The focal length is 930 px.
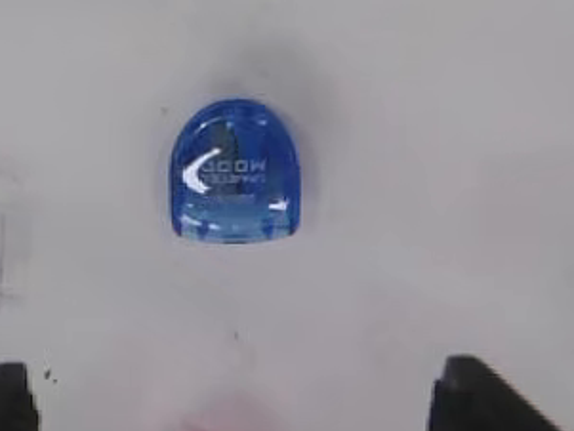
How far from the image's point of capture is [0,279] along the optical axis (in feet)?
0.864

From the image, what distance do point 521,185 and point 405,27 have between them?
57mm

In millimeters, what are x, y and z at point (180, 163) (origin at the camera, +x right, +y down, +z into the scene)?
(-29, -14, 255)

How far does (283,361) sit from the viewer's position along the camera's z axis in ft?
0.925

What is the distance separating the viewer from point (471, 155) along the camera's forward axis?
274 mm

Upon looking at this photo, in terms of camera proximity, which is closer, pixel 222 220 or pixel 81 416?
pixel 222 220

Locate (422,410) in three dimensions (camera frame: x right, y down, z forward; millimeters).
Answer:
(40, 59, 286)

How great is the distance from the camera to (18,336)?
27.8 cm

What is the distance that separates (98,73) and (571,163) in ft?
0.457

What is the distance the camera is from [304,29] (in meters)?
0.268

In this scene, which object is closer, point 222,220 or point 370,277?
point 222,220

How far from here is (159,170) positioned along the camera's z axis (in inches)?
10.70

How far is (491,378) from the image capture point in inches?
4.42

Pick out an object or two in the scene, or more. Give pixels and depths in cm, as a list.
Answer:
- blue sharpener (235, 172): 25.3 cm

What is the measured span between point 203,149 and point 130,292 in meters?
0.053

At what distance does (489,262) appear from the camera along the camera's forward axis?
0.917ft
